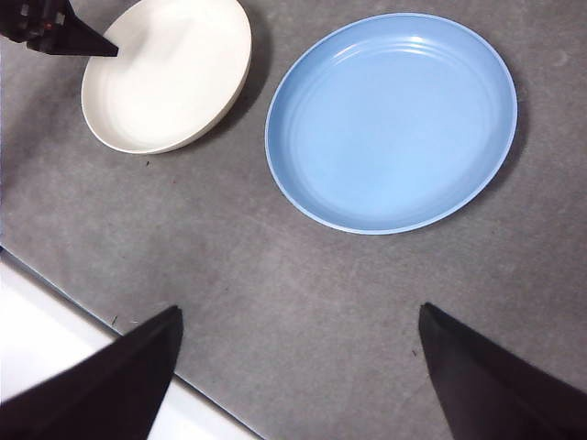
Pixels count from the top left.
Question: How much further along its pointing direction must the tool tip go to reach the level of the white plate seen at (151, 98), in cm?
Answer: 35.5 centimeters

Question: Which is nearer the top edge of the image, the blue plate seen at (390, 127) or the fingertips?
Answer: the blue plate seen at (390, 127)

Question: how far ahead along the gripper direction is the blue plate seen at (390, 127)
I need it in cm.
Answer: 25.3 centimeters

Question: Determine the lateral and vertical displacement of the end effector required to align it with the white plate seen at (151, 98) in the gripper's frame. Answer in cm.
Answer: 15.9 centimeters to the left; 3.2 centimeters up

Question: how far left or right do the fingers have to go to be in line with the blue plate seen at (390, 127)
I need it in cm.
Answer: 7.6 centimeters to the right

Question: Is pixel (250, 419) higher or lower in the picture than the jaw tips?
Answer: lower

